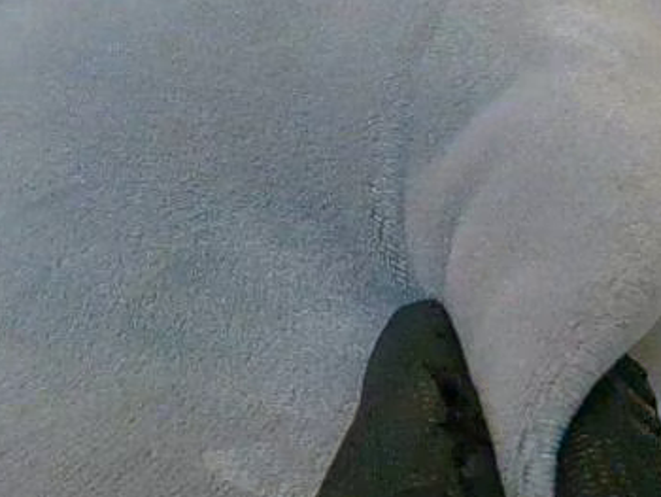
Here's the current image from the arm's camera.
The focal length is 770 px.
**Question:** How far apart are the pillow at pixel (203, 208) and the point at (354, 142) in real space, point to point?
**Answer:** Roughly 24mm.

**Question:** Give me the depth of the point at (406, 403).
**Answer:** Roughly 69mm.

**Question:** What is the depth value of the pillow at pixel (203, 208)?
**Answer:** Roughly 116mm.

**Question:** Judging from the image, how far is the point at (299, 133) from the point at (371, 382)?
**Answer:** Roughly 51mm.

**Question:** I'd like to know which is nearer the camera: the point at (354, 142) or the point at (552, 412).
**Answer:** The point at (552, 412).

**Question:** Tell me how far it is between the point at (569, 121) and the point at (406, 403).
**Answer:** Roughly 43mm.

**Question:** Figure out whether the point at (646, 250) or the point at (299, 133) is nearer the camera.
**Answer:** The point at (646, 250).

